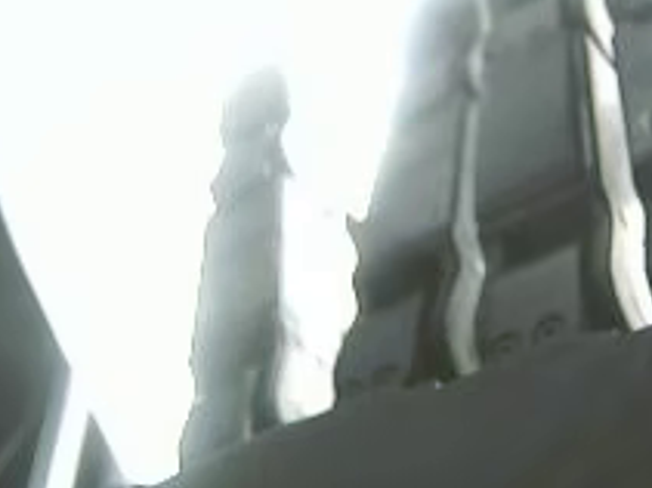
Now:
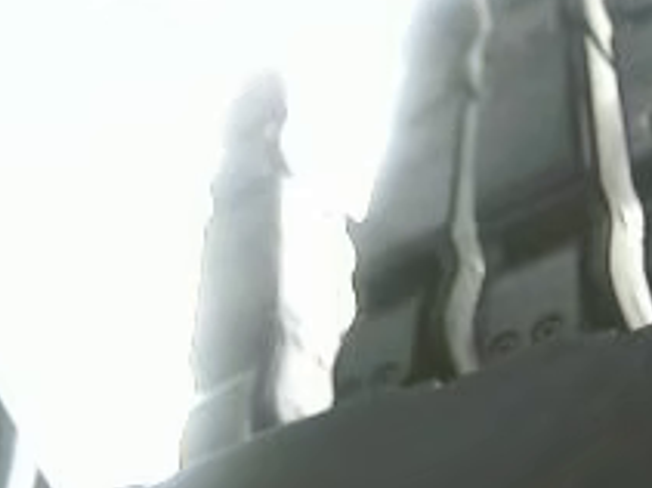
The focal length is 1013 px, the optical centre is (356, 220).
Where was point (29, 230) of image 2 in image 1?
[99, 180]
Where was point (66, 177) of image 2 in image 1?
[141, 131]
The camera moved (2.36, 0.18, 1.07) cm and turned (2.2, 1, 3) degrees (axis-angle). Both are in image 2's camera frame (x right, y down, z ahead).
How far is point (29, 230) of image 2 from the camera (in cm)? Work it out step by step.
Same point in image 1: (99, 180)
Lens distortion: small
Corrected for the turn = (99, 180) rotated by (-2.2, -1, -3) degrees = (80, 233)
Disparity in x = 80 − 29 = 51 px
Pixels from centre = 80 − 356 = -276 px
Depth = (focal length × move right − pixels from centre × move ahead) / disparity = (1013 × 2.36 − (-276) × 1.07) / 51 = (2390.68 − (-295.32)) / 51 = 2686 / 51 = 52.7 cm
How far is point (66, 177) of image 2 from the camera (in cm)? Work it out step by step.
Same point in image 1: (141, 131)
Lens distortion: small
Corrected for the turn = (141, 131) rotated by (-2.2, -1, -3) degrees = (120, 182)
Disparity in x = 120 − 66 = 54 px
Pixels from centre = 120 − 356 = -236 px
Depth = (focal length × move right − pixels from centre × move ahead) / disparity = (1013 × 2.36 − (-236) × 1.07) / 54 = (2390.68 − (-252.52)) / 54 = 2643.2 / 54 = 48.9 cm
